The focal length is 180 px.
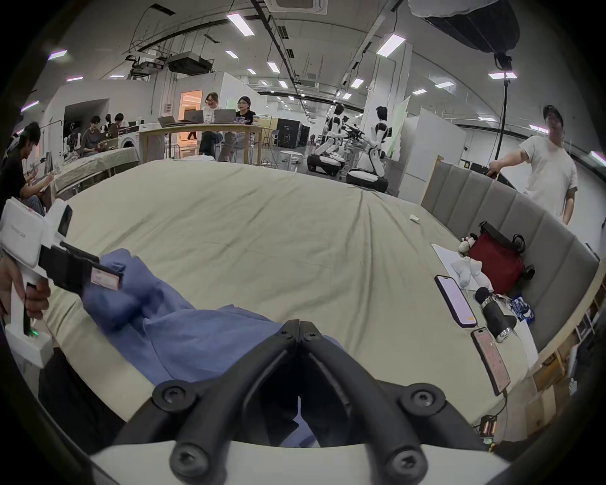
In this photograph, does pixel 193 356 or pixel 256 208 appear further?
pixel 256 208

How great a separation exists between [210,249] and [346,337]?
11.13 inches

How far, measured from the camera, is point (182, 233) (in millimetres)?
338

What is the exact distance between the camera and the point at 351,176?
2749 mm

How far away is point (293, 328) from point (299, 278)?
0.213m

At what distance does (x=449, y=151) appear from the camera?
2.143 m

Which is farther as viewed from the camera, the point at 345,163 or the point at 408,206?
the point at 345,163

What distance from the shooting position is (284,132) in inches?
270.85

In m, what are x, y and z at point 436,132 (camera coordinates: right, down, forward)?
(2.222, -1.841, 2.066)

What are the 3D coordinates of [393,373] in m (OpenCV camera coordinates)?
(0.122, 0.176, 0.180)

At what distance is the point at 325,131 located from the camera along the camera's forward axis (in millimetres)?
3324

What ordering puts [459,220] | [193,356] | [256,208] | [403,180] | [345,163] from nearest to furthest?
[193,356] → [256,208] → [459,220] → [403,180] → [345,163]

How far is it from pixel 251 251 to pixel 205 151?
2.675 metres

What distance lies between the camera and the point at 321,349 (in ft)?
0.247

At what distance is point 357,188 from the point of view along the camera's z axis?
38.49 inches

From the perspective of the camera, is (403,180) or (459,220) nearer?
(459,220)

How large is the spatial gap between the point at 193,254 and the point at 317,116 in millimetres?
8753

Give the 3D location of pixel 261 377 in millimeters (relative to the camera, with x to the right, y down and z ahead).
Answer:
(-17, 56, 60)

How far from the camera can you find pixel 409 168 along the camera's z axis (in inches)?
99.73

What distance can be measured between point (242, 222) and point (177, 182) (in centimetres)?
46.5

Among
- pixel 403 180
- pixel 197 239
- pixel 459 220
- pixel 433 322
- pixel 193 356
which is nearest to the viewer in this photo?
pixel 193 356

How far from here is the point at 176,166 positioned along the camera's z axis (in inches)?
32.69

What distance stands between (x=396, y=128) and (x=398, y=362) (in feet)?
12.803
